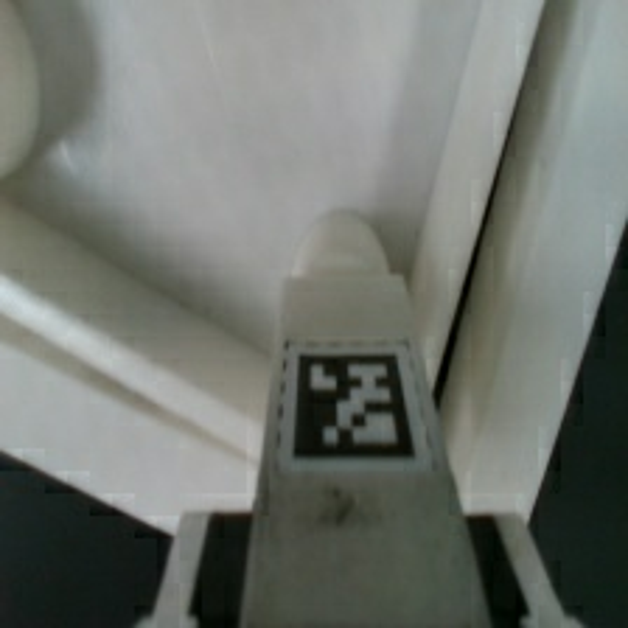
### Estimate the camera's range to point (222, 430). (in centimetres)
12.5

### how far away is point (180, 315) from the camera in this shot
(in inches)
5.3

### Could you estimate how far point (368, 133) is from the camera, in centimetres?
12.6

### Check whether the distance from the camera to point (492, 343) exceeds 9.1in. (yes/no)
no

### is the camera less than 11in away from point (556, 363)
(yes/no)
yes

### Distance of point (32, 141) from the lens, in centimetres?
12.4

